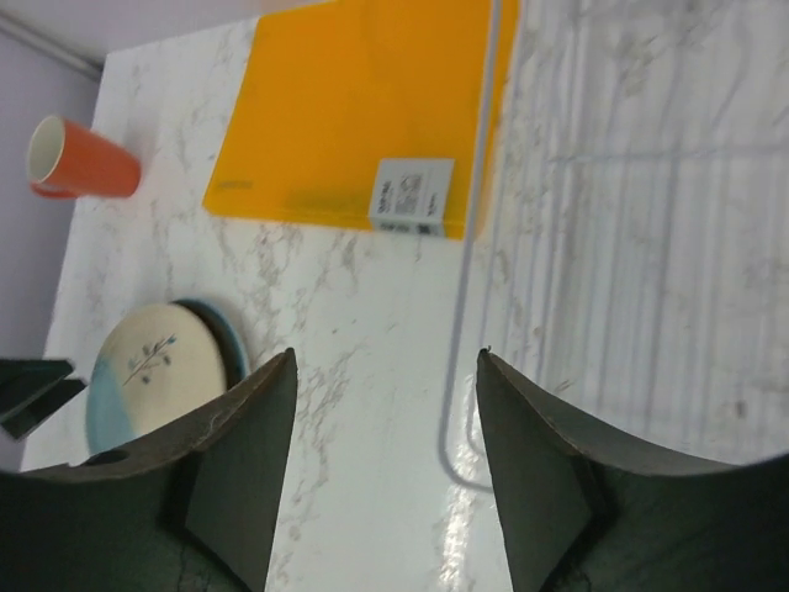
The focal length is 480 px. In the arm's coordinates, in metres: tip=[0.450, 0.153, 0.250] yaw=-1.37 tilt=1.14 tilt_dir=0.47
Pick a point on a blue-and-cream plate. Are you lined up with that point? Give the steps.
Blue-and-cream plate: pixel (163, 364)
Where the gripper would land if lowered straight down: (546, 381)
Gap right in the picture: about -0.379 m
Gap up in the picture: about 0.022 m
Picture right, in the arm's axes = (cos(yaw), sin(yaw)) = (cos(-1.37), sin(-1.37)) = (0.199, -0.980)
Picture up, in the arm's axes = (-sin(yaw), cos(yaw)) = (0.980, 0.199)
Move = gap right * picture right + gap up * picture up = -0.379 * (0.199, -0.980) + 0.022 * (0.980, 0.199) = (-0.054, 0.376) m
Goal = tip + move = (0.450, 0.153) + (-0.054, 0.376) = (0.396, 0.529) m
Length of the move = sqrt((-0.054)^2 + 0.376^2) = 0.380 m
Lined up (within 0.02 m)? 0.380 >= 0.02, so no
